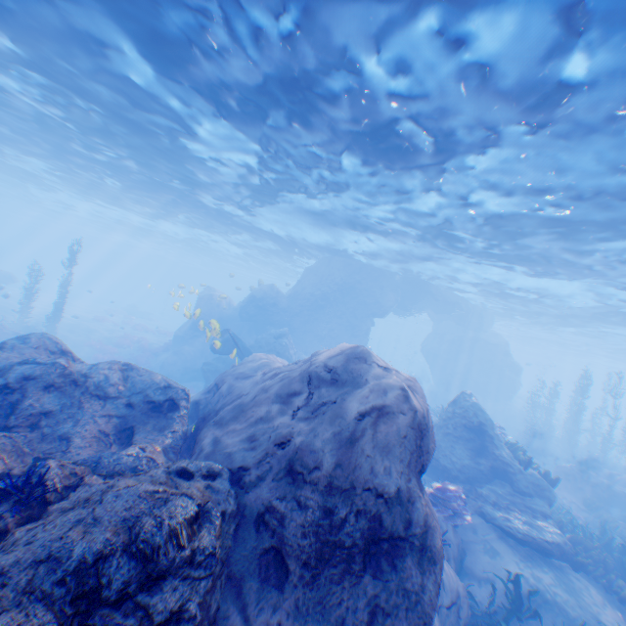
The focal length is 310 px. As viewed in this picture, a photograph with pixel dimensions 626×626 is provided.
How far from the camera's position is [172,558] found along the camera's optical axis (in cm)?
276

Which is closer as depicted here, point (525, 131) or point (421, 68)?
point (421, 68)

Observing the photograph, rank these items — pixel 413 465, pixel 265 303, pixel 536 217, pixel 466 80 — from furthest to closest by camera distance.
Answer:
pixel 265 303 → pixel 536 217 → pixel 466 80 → pixel 413 465

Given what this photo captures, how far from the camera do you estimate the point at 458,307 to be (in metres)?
31.8

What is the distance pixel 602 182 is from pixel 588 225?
3404 mm

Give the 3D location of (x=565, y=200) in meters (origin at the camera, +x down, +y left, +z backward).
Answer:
(-4.14, -9.27, -11.48)

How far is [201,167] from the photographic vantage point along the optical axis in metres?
17.4

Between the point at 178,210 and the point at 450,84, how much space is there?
1022 inches

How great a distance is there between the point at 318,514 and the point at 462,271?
23390 millimetres

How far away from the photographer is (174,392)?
7.88 meters

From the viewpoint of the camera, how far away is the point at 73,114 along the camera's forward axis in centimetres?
1516

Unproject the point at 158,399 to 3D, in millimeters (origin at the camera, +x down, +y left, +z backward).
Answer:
(2113, 3761, -7641)

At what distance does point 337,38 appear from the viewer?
754cm

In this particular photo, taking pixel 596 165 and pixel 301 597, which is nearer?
pixel 301 597

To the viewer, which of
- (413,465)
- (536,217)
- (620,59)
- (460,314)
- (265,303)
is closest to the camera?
(413,465)

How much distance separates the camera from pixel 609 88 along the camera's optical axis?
275 inches

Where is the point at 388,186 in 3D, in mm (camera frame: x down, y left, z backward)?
(-5634, -3372, -13922)

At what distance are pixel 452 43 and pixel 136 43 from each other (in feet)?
29.6

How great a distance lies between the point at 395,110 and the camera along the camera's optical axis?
9.32m

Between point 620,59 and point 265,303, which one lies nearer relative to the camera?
point 620,59

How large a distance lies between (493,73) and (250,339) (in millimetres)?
24151

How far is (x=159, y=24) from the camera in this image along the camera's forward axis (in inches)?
336

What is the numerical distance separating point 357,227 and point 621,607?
1889 cm
